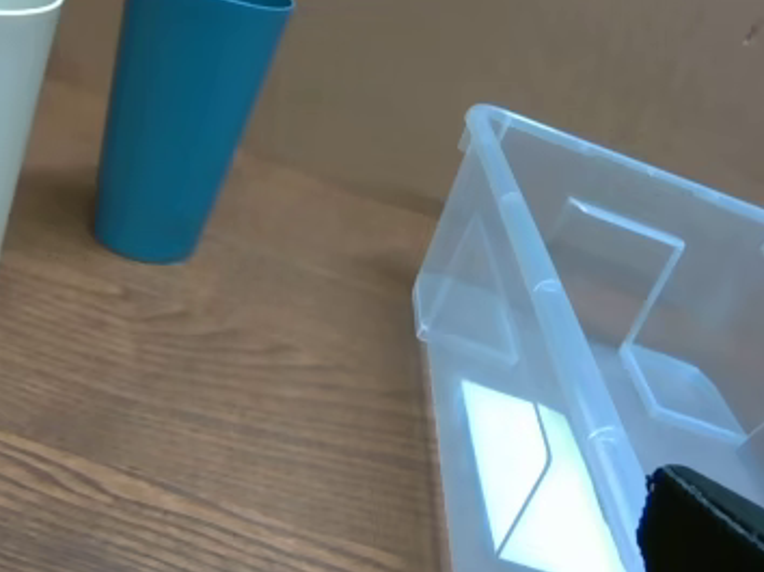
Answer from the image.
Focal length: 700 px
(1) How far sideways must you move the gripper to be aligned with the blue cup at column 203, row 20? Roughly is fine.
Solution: 2 inches to the left
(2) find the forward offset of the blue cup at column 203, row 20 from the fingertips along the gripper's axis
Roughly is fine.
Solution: 11 inches
